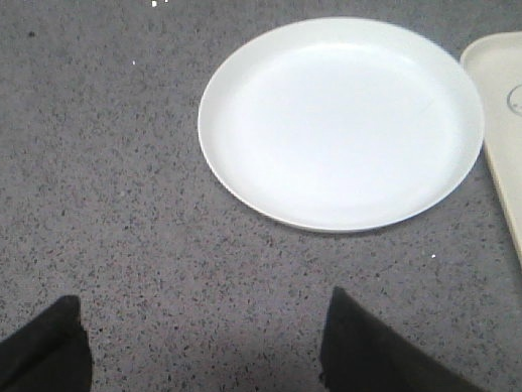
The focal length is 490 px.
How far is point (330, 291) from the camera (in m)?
0.290
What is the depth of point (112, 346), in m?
0.292
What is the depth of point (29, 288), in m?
0.320
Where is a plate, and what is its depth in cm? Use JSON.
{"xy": [341, 125], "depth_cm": 35.1}
